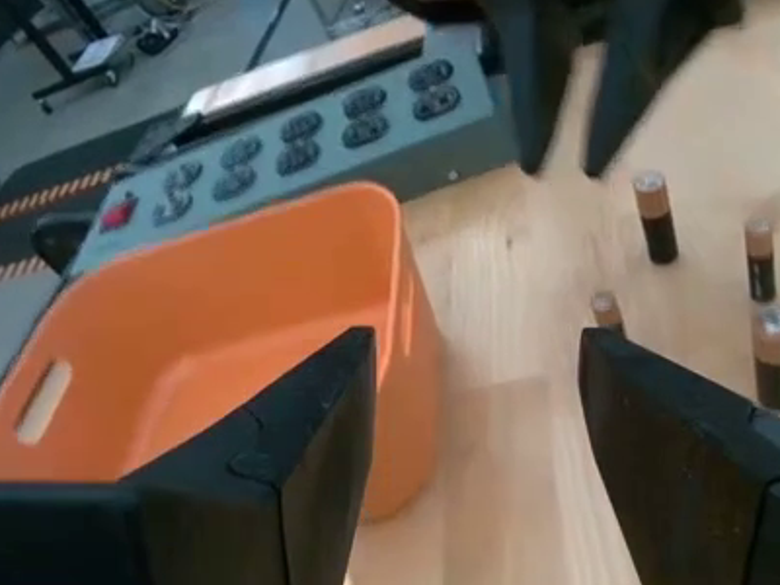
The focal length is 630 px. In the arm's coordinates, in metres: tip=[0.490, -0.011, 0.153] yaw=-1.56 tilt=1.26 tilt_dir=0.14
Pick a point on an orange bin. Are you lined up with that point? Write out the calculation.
Orange bin: at (199, 316)
Spot straight below the gripper: below the picture
Error right in the picture ≈ -0.200 m
Error up in the picture ≈ 0.182 m
Picture right, in the arm's axes = (cos(yaw), sin(yaw)) = (cos(-1.56), sin(-1.56)) = (0.011, -1.000)
Picture up, in the arm's axes = (-sin(yaw), cos(yaw)) = (1.000, 0.011)
Move = error right × picture right + error up × picture up = -0.200 × (0.011, -1.000) + 0.182 × (1.000, 0.011) = (0.180, 0.202) m
New position = tip + move = (0.490, -0.011) + (0.180, 0.202) = (0.670, 0.191) m
Distance to move = √(0.180² + 0.202²) = 0.271 m
Lined up (within 0.02 m)? 0.271 ≥ 0.02, so no
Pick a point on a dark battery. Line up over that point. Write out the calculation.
Dark battery: at (759, 229)
Spot straight below the gripper: below the picture
Error right in the picture ≈ 0.084 m
Error up in the picture ≈ 0.123 m
Picture right, in the arm's axes = (cos(yaw), sin(yaw)) = (cos(-1.56), sin(-1.56)) = (0.011, -1.000)
Picture up, in the arm's axes = (-sin(yaw), cos(yaw)) = (1.000, 0.011)
Move = error right × picture right + error up × picture up = 0.084 × (0.011, -1.000) + 0.123 × (1.000, 0.011) = (0.124, -0.083) m
New position = tip + move = (0.490, -0.011) + (0.124, -0.083) = (0.614, -0.094) m
Distance to move = √(0.124² + (-0.083)²) = 0.149 m
Lined up before moving (within 0.02 m)? 0.149 ≥ 0.02, so no
